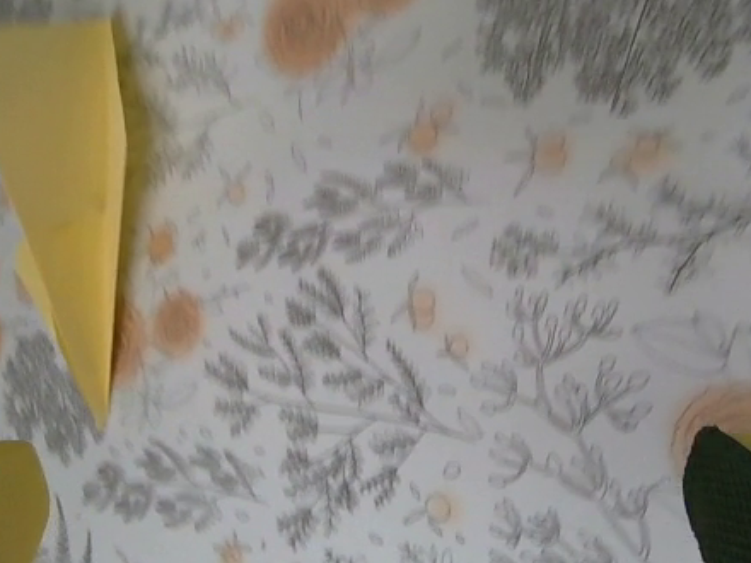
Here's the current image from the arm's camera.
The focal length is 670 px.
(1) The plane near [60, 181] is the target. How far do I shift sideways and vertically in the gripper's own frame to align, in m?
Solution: 0.140 metres to the left, then 0.046 metres down
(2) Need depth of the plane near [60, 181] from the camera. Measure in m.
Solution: Approx. 0.311 metres
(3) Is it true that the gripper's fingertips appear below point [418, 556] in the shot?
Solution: No
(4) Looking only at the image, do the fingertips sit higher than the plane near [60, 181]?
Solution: No
